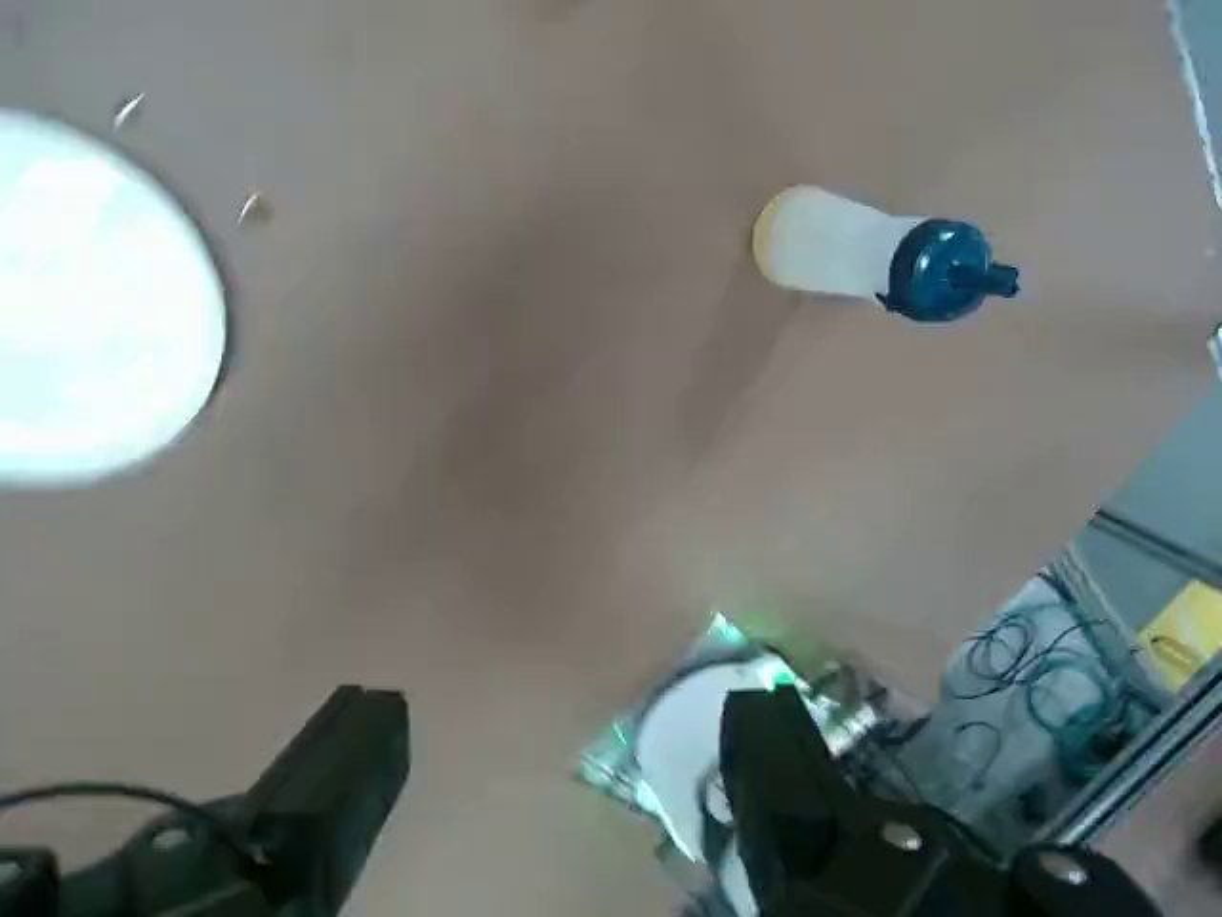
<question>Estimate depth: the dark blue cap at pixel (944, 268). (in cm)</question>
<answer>38.2 centimetres</answer>
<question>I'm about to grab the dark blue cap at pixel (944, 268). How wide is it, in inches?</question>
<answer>2.4 inches</answer>
